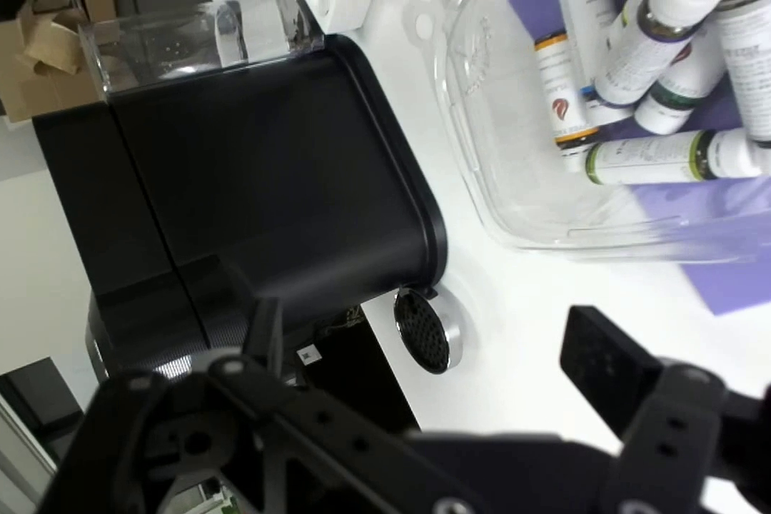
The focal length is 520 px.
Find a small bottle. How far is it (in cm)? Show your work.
Pixel: (689, 81)
Endpoints: (671, 67), (707, 96)
Span in pixels = √((707 - 671)² + (96 - 67)²) = 46 px
Actual span ≈ 2.0 cm
Depth = focal length · actual span / span in pixels = 520 · 2.0 / 46 = 22.6 cm
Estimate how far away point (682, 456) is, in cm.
8.4
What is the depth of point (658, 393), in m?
0.10
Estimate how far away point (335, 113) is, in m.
0.51
